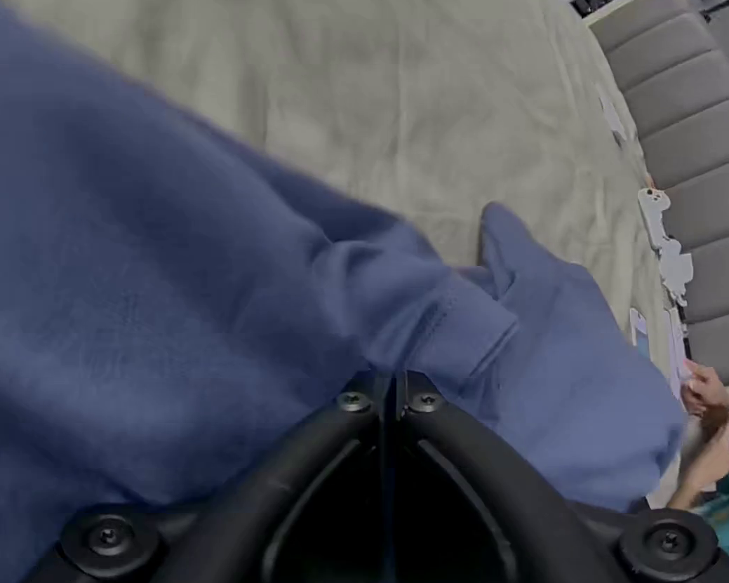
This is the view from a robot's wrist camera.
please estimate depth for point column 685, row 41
~67.3 cm

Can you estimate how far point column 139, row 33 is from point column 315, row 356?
~10.6 cm

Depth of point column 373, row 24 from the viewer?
~16.3 cm

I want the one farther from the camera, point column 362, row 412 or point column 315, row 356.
point column 315, row 356

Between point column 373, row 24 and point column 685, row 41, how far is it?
~110.6 cm

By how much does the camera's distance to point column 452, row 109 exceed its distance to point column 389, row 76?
~3.3 cm

